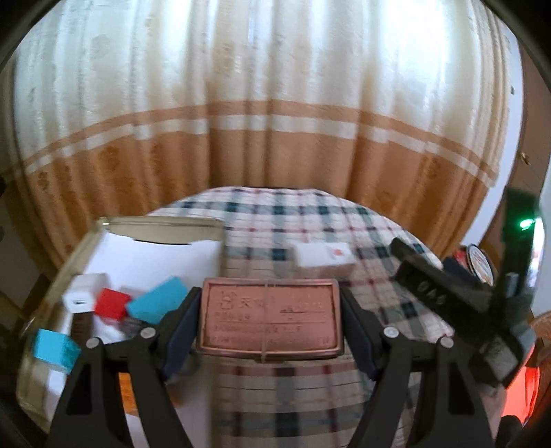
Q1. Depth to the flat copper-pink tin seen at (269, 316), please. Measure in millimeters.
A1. 95

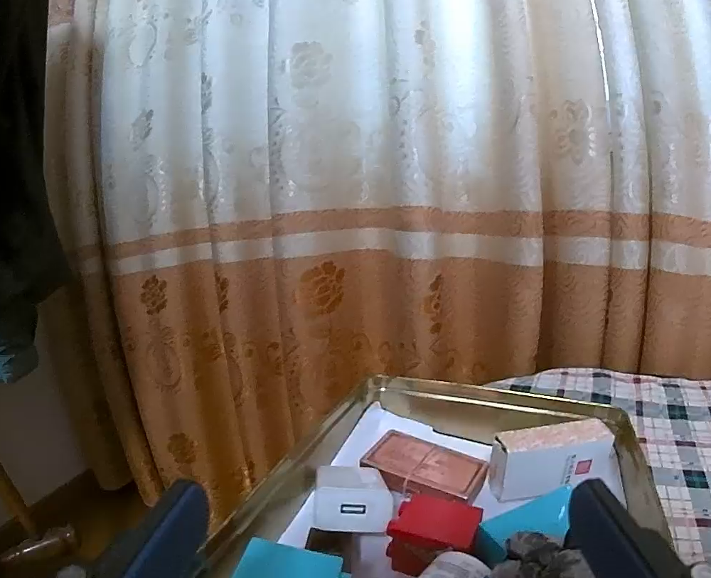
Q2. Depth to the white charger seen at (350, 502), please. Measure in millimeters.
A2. 192

